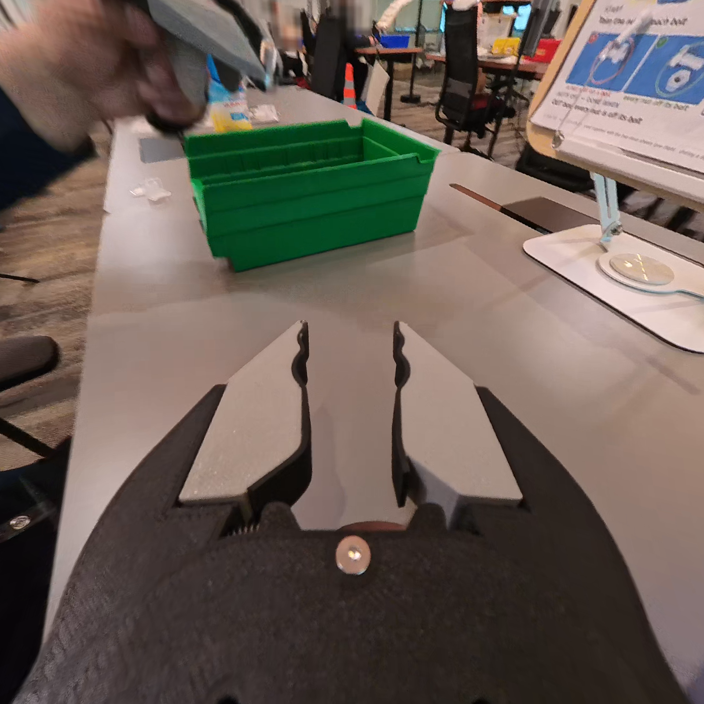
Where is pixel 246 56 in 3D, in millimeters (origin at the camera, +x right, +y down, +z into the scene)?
(-58, -164, 164)

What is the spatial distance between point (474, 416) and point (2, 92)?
38.2 cm

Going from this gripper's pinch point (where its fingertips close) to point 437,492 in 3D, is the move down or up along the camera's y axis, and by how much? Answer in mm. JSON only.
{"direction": "down", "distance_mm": 46}

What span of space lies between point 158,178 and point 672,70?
749 millimetres

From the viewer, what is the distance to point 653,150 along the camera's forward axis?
9.66 inches

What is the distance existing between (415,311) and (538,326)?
12.4 cm

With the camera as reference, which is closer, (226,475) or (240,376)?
(226,475)

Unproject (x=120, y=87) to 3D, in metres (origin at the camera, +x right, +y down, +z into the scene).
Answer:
(-0.175, -0.199, 0.223)

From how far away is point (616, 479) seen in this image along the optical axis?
0.20 metres

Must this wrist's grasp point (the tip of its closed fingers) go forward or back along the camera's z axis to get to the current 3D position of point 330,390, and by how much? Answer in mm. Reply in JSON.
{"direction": "forward", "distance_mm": 97}

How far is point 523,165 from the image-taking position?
189.5 centimetres

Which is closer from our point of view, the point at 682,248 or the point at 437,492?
the point at 437,492

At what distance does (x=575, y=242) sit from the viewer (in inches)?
16.09

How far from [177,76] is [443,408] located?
0.27m

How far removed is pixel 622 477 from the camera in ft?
0.66

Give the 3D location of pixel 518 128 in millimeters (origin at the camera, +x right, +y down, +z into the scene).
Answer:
(1827, -2446, 3238)

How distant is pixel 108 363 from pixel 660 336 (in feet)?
1.72

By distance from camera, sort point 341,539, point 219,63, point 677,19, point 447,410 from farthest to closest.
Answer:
1. point 677,19
2. point 219,63
3. point 447,410
4. point 341,539

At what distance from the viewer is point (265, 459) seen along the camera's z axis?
0.229 ft

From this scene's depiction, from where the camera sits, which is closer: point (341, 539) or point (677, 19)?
point (341, 539)

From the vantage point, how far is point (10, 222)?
2173 millimetres

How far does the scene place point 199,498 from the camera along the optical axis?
62 millimetres

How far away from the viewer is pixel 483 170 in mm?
621

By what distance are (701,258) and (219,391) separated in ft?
1.95

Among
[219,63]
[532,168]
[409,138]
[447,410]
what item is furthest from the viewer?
[532,168]

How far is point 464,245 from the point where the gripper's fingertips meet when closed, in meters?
0.33

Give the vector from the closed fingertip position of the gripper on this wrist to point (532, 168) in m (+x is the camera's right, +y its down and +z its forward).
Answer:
(1.130, -1.132, 1.692)
